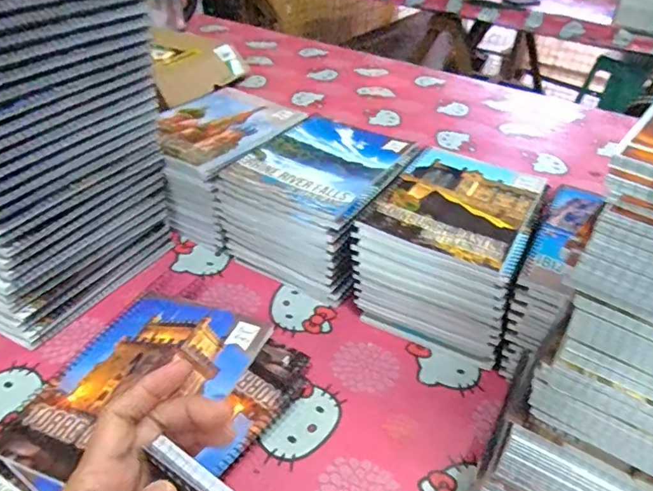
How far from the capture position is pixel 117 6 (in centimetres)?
46.6

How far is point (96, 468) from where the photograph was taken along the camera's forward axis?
0.236m

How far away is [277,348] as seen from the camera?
49.1 centimetres

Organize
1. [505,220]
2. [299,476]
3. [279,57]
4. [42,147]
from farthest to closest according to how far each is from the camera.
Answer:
1. [279,57]
2. [505,220]
3. [42,147]
4. [299,476]

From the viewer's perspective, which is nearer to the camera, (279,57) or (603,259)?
(603,259)

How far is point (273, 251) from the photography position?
574mm

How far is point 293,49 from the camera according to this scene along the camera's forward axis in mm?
1288

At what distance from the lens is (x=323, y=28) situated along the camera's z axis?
8.212 ft

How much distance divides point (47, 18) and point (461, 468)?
49.0 centimetres

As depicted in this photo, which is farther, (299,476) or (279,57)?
(279,57)

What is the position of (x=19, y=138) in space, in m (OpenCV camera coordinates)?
(-0.246, -0.085, 0.425)

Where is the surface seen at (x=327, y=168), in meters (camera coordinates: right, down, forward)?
(0.002, -0.087, 0.575)

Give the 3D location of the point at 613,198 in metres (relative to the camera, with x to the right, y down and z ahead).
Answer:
(0.127, -0.021, 0.217)

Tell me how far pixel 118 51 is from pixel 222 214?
0.190m

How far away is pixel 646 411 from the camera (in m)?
0.245

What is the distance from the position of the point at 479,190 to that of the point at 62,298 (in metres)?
0.449

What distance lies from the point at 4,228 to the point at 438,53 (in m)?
2.301

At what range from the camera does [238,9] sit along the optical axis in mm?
1834

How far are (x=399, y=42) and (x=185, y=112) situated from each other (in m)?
2.137

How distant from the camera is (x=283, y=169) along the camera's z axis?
56.7cm

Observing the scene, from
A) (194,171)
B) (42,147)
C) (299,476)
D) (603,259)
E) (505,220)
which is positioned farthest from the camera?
(194,171)

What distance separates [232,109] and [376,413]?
1.463ft

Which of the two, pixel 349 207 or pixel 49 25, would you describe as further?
pixel 349 207
